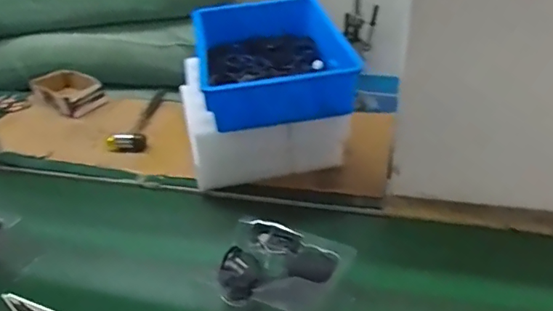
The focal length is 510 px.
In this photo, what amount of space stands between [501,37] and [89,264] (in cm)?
74.8

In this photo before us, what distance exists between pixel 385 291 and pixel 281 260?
0.184 m

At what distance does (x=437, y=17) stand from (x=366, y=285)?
40.5 centimetres

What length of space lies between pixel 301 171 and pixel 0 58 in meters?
1.837

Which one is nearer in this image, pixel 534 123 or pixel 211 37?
pixel 534 123

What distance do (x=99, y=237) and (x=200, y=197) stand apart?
201 millimetres

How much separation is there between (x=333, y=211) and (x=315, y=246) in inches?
8.14

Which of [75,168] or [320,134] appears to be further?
[75,168]

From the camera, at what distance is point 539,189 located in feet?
2.588

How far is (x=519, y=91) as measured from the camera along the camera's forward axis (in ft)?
2.499

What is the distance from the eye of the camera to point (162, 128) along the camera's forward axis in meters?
1.283

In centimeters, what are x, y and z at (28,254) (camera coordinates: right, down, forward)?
(-42.3, 17.0, 84.7)

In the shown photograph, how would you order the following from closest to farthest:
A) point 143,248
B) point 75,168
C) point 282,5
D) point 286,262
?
point 286,262 → point 143,248 → point 75,168 → point 282,5

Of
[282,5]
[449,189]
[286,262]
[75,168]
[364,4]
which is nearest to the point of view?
[286,262]

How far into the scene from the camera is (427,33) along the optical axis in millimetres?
742

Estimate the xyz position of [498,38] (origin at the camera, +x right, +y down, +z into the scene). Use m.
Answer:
(0.310, -0.162, 0.740)

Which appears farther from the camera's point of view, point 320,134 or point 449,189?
point 320,134

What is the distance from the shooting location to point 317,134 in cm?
95.3

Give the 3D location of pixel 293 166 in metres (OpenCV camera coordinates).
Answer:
(0.031, 0.023, 0.964)

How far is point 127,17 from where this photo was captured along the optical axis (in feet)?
6.989

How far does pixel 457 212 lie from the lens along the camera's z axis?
0.885m

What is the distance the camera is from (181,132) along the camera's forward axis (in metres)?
1.316

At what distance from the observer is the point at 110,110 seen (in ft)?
4.317
